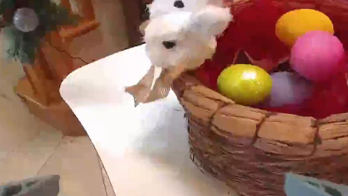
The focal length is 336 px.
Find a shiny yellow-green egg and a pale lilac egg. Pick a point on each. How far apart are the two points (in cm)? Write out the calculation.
Shiny yellow-green egg: at (243, 85), depth ~ 26.6 cm
Pale lilac egg: at (288, 89), depth ~ 27.4 cm
Difference across the image ~ 4.0 cm
Depth difference = 27.4 - 26.6 = 0.8 cm
Straight-line distance = sqrt(difference across the image**2 + depth difference**2) = sqrt(4.0**2 + 0.8**2) = 4.1 cm
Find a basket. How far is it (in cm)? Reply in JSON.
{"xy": [286, 136], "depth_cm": 22.8}
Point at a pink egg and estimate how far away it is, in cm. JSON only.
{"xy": [318, 55], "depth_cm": 24.6}
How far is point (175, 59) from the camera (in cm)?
27.3
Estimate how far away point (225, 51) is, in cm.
33.4
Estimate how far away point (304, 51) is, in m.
0.252
